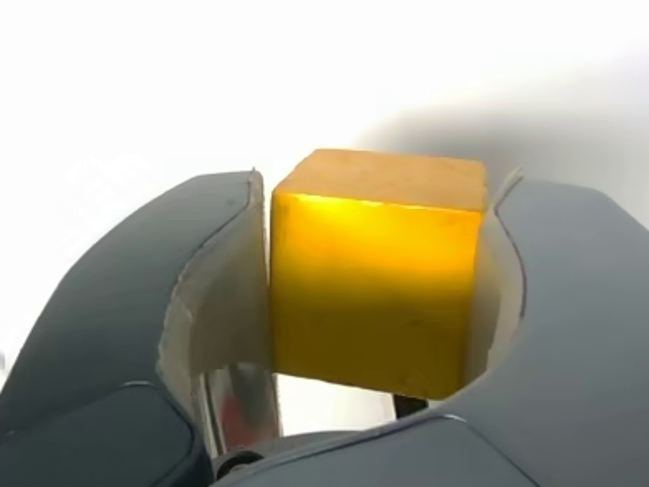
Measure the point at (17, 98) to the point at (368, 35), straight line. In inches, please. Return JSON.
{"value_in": 7.1}
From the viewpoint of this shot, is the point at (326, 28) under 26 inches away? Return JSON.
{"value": true}
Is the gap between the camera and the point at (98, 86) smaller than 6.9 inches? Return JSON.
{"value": false}
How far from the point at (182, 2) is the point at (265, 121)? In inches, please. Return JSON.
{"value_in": 2.6}
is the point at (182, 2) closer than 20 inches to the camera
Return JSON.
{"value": true}
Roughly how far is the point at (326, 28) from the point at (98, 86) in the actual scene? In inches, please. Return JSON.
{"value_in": 4.6}
